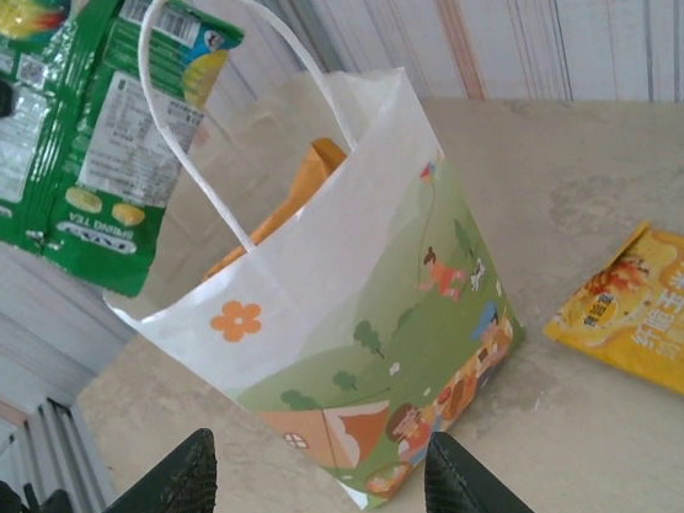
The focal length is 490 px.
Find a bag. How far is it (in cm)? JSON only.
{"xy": [358, 326], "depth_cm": 27.3}
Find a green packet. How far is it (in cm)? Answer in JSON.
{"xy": [68, 178], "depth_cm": 24.9}
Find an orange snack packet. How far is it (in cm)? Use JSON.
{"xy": [325, 156], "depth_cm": 31.0}
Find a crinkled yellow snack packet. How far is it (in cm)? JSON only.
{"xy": [642, 316], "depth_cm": 36.1}
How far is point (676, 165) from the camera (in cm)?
45.0
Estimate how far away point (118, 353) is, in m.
0.759
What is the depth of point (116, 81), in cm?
23.6
